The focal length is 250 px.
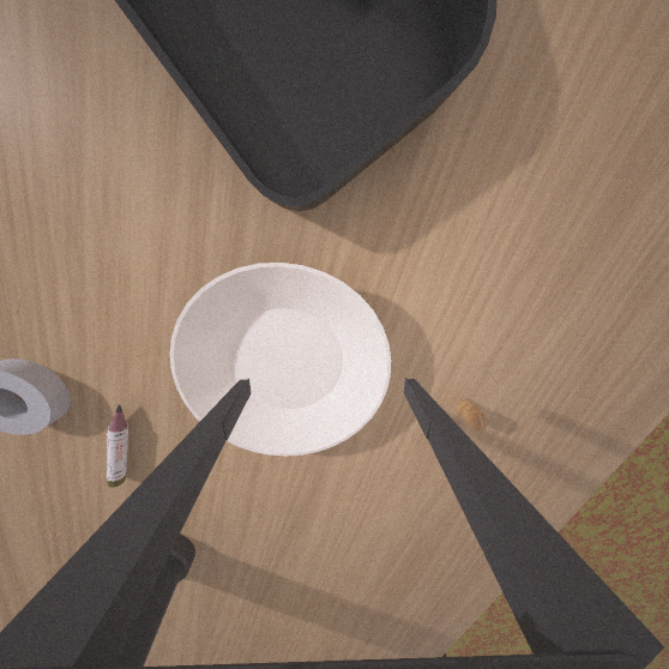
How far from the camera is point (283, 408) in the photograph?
0.248m

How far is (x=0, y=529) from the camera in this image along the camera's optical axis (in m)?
0.297

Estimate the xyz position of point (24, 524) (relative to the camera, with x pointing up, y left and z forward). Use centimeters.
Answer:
(-22.6, 36.8, 29.6)

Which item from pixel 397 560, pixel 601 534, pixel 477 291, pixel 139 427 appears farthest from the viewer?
pixel 601 534

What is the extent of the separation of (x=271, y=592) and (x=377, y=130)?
1.892 feet

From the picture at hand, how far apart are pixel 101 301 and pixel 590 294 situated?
42.2cm

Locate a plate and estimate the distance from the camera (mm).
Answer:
(284, 355), 227 mm

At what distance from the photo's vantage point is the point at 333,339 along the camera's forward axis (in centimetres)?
22.4

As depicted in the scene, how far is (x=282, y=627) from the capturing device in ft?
1.348

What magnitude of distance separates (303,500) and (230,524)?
0.100m

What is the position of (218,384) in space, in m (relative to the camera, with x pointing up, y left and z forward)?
(-0.046, 0.106, 0.228)

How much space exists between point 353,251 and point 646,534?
97.34 inches

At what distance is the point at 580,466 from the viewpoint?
305 mm

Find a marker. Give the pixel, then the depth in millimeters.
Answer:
(116,450), 244 millimeters

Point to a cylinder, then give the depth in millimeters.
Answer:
[471, 415], 240 millimeters

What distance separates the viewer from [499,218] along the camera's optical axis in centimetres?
19.7

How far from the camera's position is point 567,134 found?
0.179 metres

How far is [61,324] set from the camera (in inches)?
8.31

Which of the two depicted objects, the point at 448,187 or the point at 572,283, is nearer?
the point at 448,187
